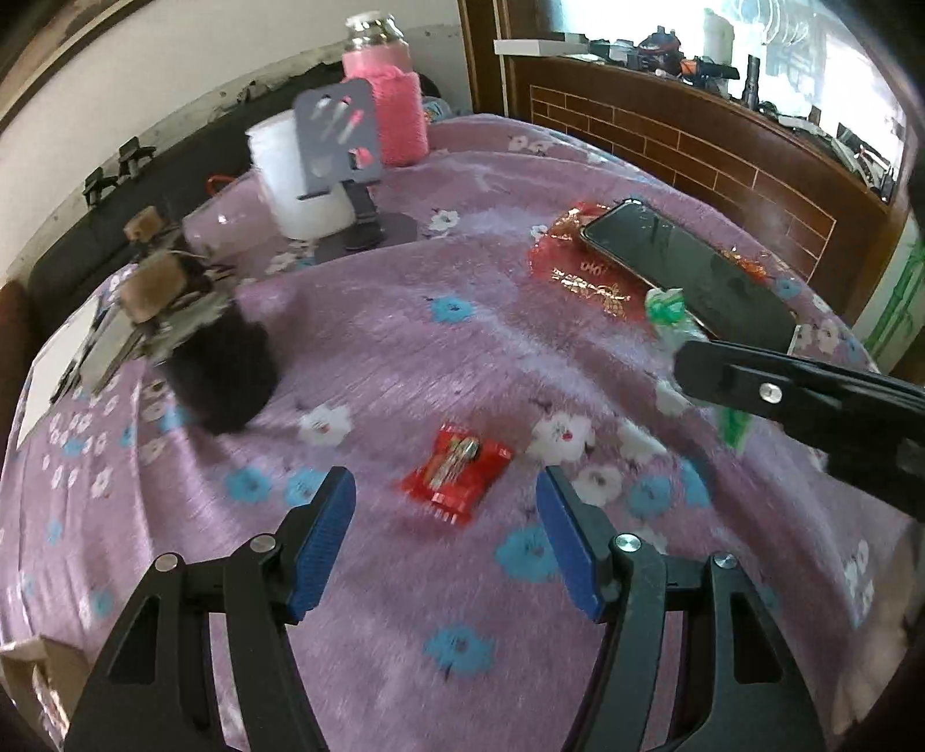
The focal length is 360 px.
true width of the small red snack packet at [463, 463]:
2.5 centimetres
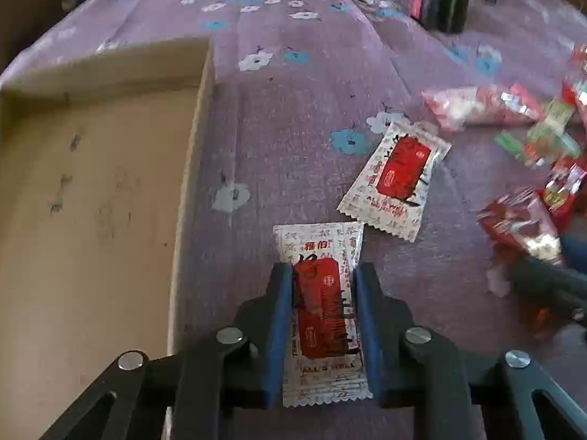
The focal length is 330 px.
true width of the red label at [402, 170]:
1.9 centimetres
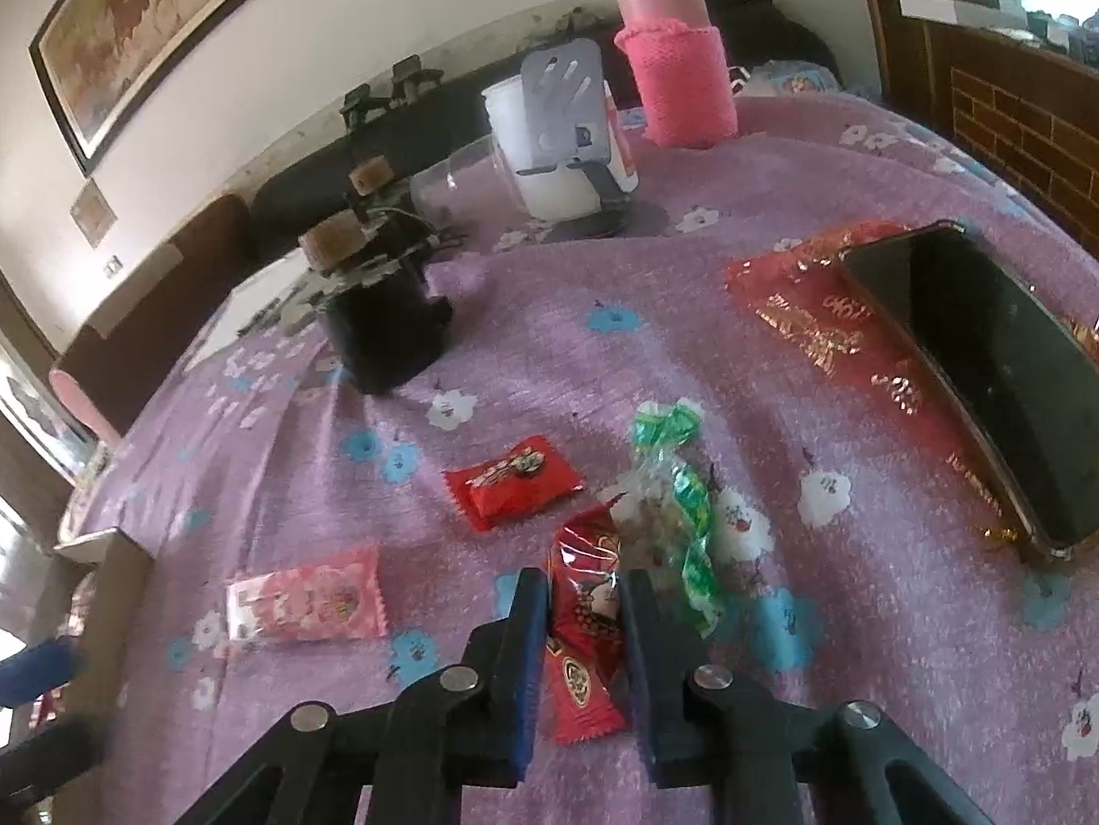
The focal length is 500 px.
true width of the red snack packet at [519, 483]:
2.2 centimetres
